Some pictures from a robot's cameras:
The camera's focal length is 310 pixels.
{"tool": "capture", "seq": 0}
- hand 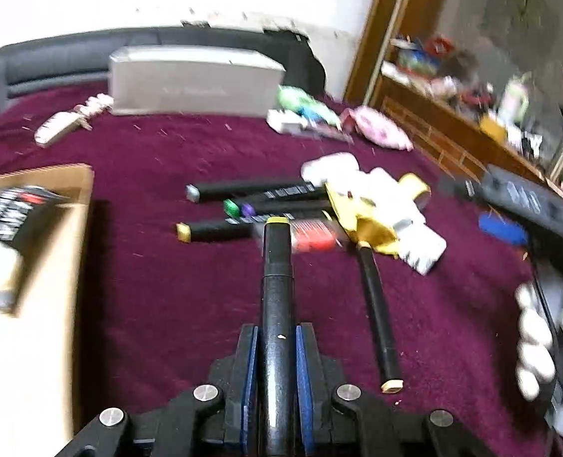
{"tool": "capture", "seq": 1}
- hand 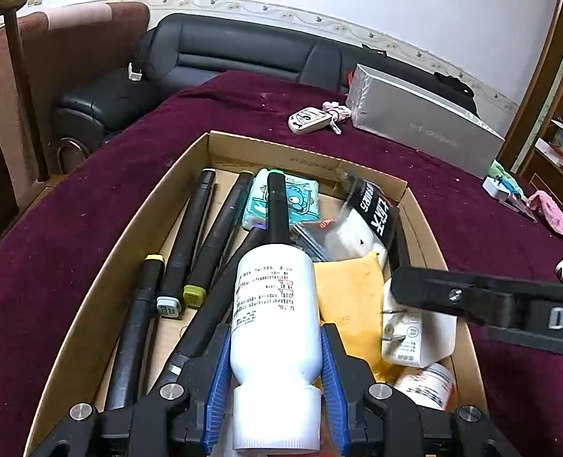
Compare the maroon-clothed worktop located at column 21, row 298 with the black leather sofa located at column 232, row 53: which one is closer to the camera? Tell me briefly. The maroon-clothed worktop is closer to the camera.
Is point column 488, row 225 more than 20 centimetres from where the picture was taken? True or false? true
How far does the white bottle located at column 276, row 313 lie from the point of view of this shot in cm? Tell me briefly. Roughly 10.0 centimetres from the viewpoint.
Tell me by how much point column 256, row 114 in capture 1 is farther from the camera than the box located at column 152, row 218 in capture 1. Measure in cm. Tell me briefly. Roughly 24.5 centimetres farther from the camera.
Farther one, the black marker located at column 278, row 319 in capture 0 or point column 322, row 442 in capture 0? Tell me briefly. The black marker located at column 278, row 319 in capture 0 is further away.
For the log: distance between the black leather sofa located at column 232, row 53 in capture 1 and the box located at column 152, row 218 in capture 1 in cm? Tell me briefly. Best guess: 138.3 centimetres.
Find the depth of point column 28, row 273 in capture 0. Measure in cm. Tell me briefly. Maybe 17.6 centimetres.
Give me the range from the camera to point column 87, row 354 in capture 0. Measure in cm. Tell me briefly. Point column 87, row 354 in capture 0 sits about 15.1 centimetres away.
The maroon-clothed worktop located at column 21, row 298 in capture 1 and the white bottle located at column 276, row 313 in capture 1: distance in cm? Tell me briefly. That's roughly 15.5 centimetres.
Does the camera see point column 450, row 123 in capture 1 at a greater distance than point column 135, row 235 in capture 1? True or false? true
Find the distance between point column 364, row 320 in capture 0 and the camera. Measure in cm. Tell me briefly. 23.1 centimetres from the camera.
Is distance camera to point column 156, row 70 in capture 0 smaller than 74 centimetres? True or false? true
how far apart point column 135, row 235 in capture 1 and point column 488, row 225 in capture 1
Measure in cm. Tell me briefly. Roughly 43.4 centimetres in a straight line.
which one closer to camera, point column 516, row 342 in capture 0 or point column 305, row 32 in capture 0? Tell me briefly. Should be point column 516, row 342 in capture 0.
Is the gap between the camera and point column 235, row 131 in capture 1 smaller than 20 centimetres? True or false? false
